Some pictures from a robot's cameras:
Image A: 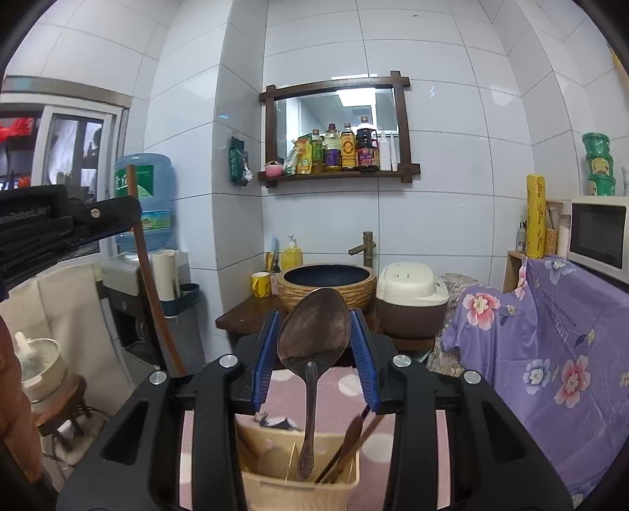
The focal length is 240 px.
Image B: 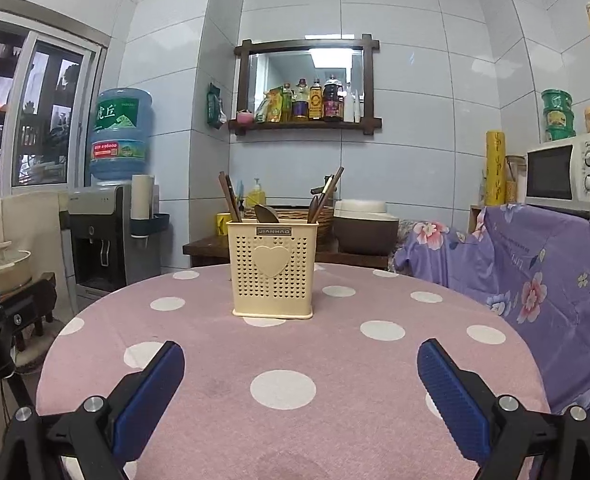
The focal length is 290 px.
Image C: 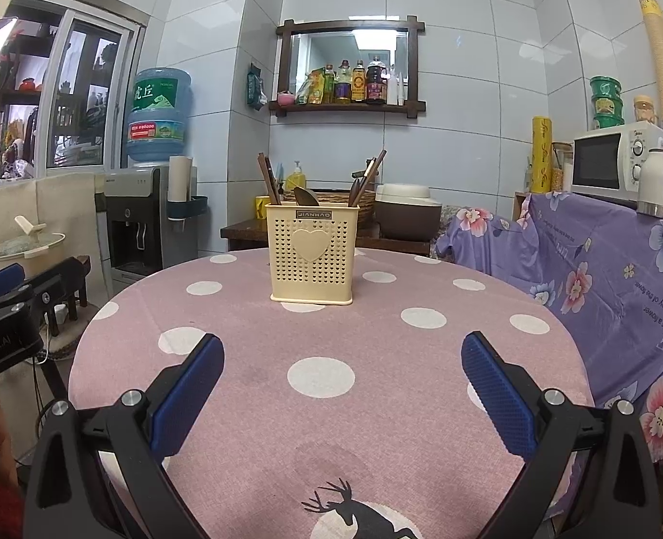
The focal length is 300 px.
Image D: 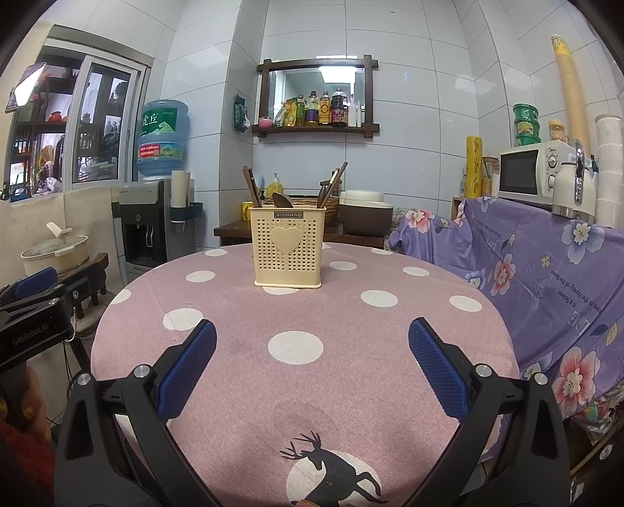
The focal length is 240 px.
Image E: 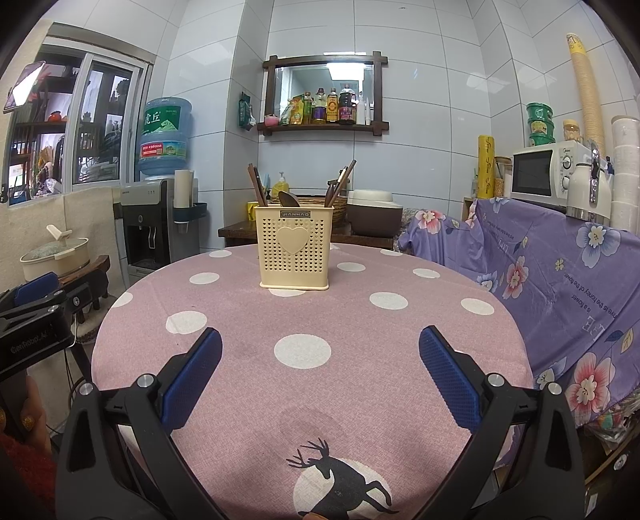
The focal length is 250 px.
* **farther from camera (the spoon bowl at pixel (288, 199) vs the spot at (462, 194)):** The spot at (462, 194).
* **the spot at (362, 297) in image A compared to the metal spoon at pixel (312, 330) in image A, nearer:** The metal spoon at pixel (312, 330) in image A.
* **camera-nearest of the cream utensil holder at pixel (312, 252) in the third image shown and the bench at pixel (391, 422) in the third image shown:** The bench.
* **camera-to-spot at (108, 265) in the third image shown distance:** 1.017 metres.
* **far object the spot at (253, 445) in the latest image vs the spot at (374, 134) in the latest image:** The spot at (374, 134) in the latest image.
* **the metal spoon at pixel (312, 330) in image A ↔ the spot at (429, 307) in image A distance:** 0.612 metres.
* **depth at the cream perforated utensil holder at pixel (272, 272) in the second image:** 0.451 metres.
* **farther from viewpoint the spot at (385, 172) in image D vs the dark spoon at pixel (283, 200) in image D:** The spot at (385, 172) in image D.
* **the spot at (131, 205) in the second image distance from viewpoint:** 0.969 metres.
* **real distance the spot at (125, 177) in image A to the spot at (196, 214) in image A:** 0.339 metres.
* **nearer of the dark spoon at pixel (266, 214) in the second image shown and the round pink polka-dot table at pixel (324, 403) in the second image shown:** The round pink polka-dot table.
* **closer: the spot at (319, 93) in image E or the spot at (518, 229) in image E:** The spot at (518, 229) in image E.
